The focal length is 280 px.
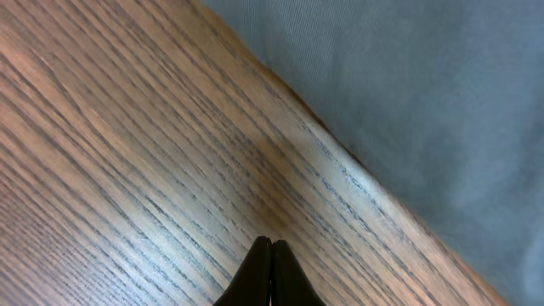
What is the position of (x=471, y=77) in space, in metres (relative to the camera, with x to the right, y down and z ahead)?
(0.070, -0.027, 0.097)

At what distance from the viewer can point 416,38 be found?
0.095 m

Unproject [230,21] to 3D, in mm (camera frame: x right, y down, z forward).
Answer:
(-15, -47, 98)

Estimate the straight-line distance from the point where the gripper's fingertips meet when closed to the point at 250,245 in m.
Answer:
0.022

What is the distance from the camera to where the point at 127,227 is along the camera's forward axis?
0.113 meters

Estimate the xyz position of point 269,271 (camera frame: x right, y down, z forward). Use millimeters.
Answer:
(-1, 30, 70)

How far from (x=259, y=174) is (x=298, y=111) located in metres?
0.029

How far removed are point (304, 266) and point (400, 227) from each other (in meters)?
0.043

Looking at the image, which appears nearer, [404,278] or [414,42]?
[414,42]

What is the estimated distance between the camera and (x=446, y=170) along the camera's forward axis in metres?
0.100

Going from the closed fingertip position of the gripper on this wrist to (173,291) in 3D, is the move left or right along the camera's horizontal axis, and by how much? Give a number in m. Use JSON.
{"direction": "left", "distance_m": 0.042}

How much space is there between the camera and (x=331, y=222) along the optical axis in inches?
4.46

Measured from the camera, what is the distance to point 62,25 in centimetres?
10.0

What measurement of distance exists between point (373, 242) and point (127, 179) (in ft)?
0.340

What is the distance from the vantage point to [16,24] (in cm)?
10.0

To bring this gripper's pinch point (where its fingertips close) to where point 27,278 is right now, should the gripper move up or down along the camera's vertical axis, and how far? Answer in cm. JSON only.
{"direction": "down", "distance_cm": 2.0}

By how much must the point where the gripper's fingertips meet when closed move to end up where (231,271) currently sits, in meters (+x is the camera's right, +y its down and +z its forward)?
(-0.017, 0.016, 0.021)

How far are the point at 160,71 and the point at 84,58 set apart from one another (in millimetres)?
29

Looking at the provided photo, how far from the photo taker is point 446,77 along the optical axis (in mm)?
97

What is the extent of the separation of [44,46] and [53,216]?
0.220 feet

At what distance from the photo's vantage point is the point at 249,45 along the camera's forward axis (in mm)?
100

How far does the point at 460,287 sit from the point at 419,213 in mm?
42

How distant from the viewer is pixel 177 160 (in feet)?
0.357
